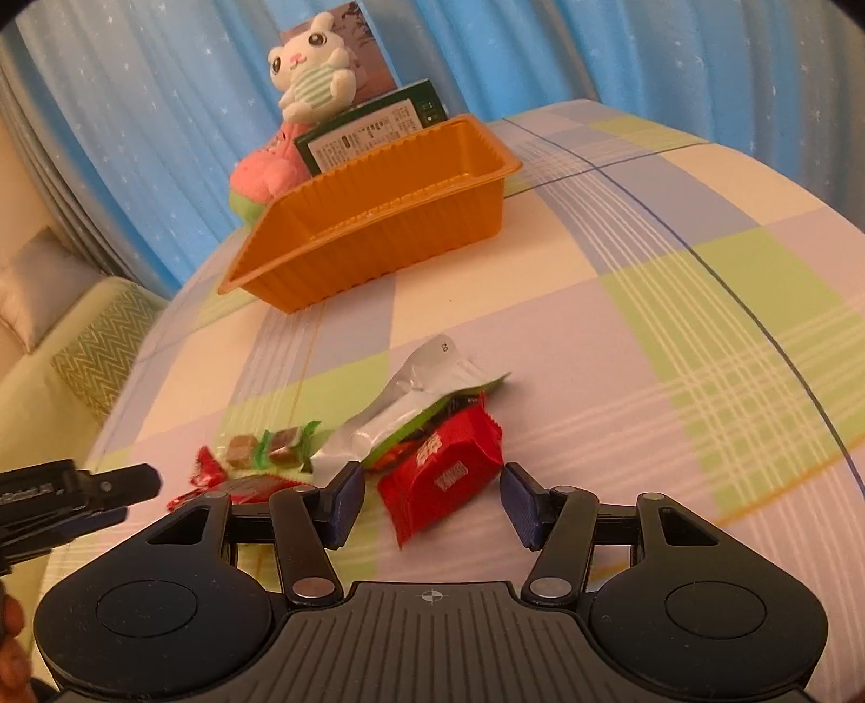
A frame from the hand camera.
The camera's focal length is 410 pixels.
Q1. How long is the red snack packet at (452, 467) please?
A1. Somewhere around 0.06m.

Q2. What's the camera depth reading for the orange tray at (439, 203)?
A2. 0.28m or so.

